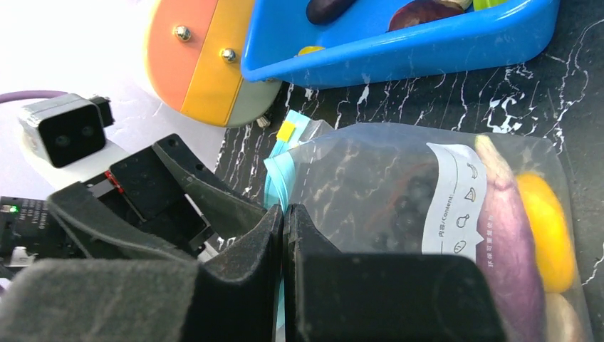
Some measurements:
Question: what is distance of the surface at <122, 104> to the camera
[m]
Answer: approx. 0.626 m

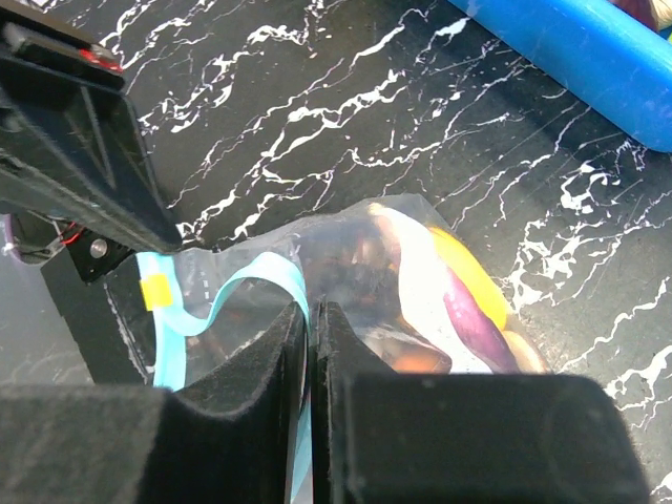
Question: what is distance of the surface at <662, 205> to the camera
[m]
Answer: approx. 0.342 m

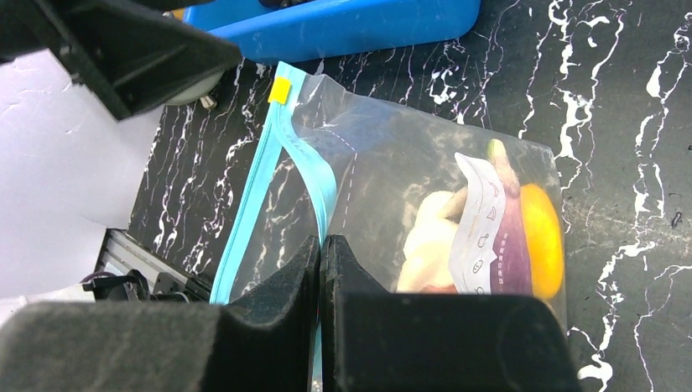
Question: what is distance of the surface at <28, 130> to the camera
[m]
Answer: approx. 0.600 m

